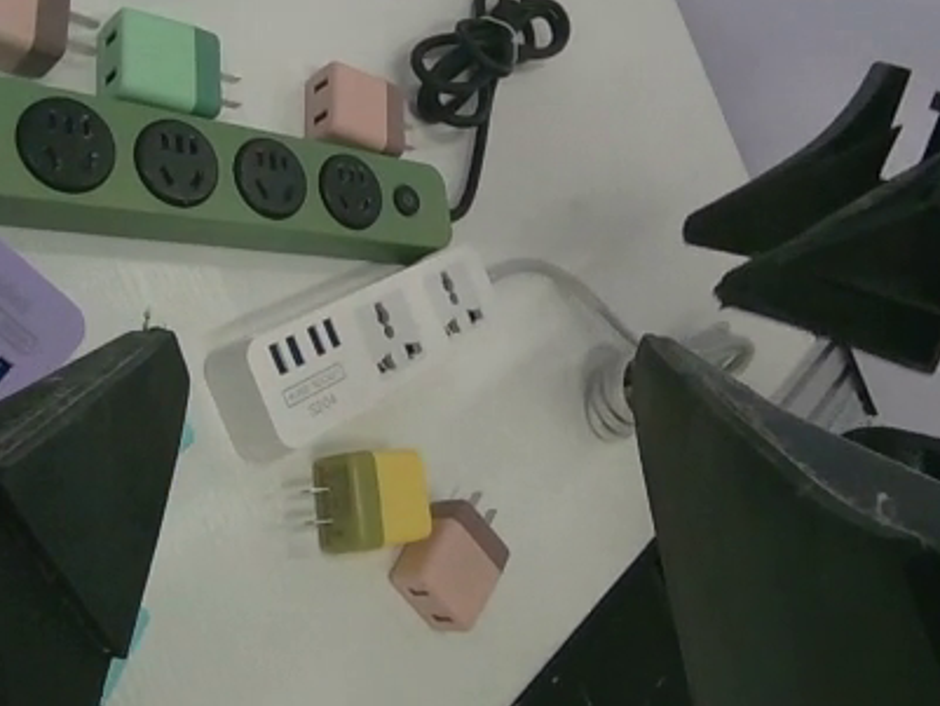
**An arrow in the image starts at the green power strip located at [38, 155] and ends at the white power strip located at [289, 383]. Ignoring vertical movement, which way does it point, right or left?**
right

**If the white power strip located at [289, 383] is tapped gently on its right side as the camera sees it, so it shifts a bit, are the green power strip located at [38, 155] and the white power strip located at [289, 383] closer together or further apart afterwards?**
closer together

